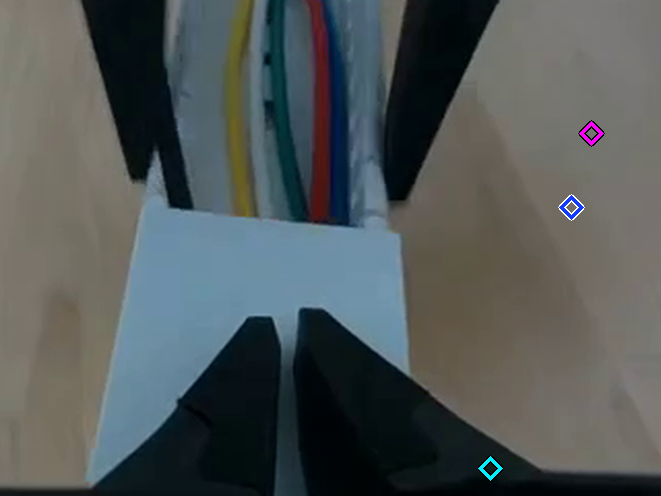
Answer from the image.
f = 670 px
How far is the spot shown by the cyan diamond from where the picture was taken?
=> 6.2 centimetres.
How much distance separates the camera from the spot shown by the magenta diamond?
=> 21.6 centimetres.
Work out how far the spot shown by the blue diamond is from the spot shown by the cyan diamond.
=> 15.0 centimetres.
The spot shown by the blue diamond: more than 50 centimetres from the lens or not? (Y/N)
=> N.
